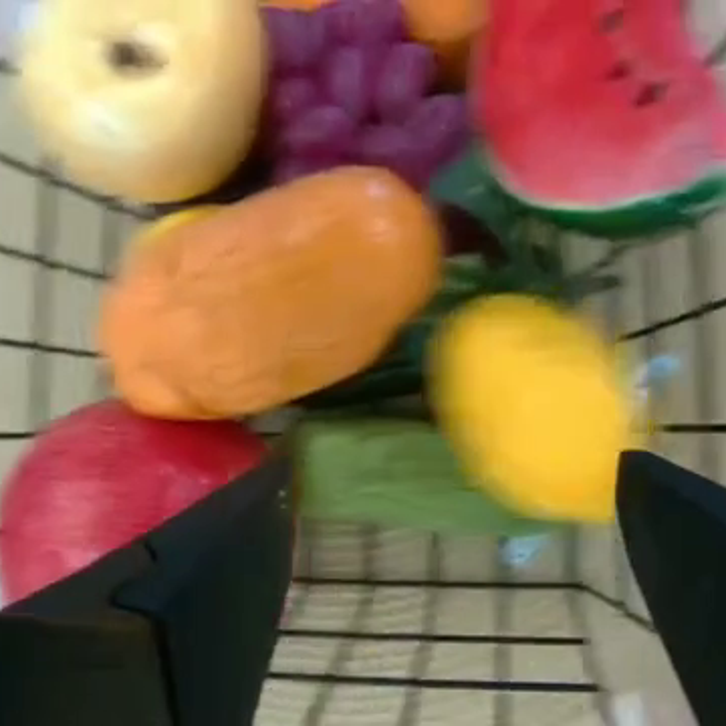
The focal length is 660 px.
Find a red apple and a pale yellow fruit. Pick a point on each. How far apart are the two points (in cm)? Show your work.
Red apple: at (119, 503), depth ~ 16.7 cm
Pale yellow fruit: at (138, 91), depth ~ 17.8 cm
Gap across the image ~ 11.1 cm
Depth gap = 17.8 - 16.7 = 1.1 cm
Total distance = sqrt(gap across the image**2 + depth gap**2) = sqrt(11.1**2 + 1.1**2) = 11.2 cm
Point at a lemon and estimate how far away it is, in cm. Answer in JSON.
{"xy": [531, 404], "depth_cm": 16.9}
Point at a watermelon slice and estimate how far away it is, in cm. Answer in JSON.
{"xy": [601, 101], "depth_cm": 15.8}
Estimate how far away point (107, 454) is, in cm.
17.1
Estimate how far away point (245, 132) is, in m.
0.20
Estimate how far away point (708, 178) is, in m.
0.13
